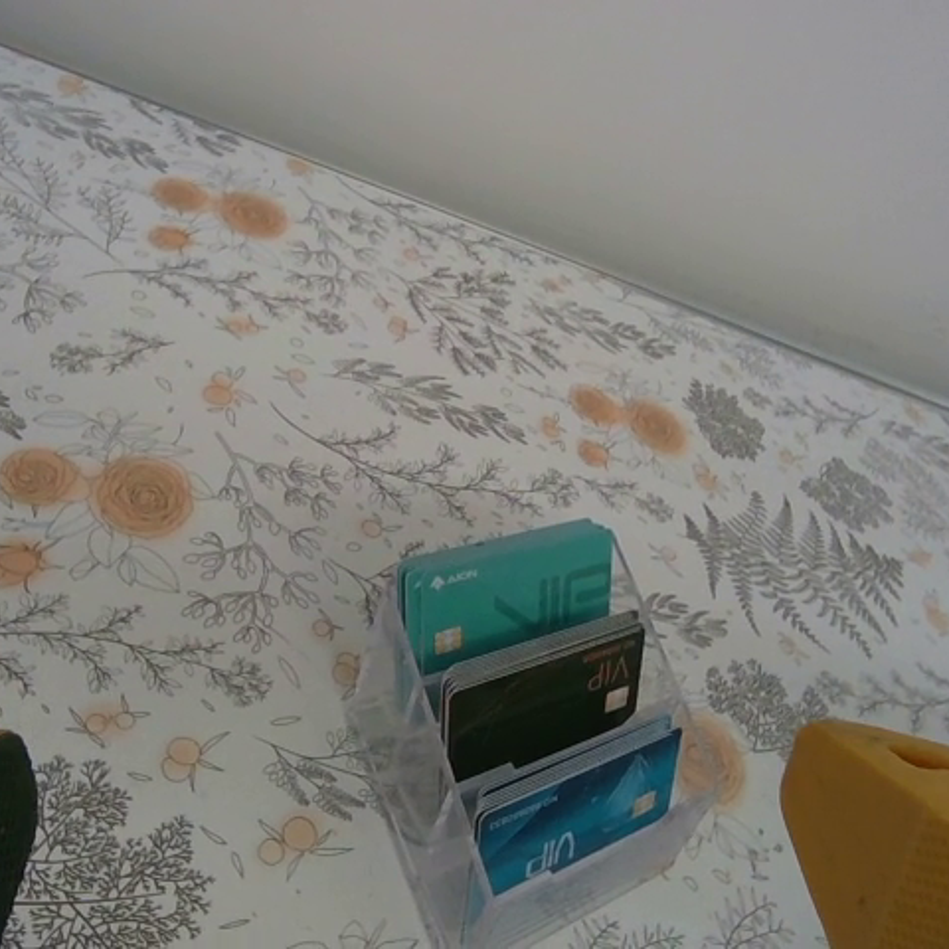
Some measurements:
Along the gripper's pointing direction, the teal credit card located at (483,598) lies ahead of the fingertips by 15.5 centimeters.
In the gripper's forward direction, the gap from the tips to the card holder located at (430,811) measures 11.3 centimeters.
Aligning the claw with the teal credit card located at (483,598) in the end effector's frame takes 2.9 centimeters to the right and 8.1 centimeters down.
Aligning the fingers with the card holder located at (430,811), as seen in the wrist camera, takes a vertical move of 13.7 centimeters down.
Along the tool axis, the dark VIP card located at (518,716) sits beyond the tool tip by 13.0 centimeters.
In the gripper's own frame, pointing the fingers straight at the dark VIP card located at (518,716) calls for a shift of 4.0 centimeters to the right and 11.1 centimeters down.
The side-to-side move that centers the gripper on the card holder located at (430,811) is 1.0 centimeters to the right.
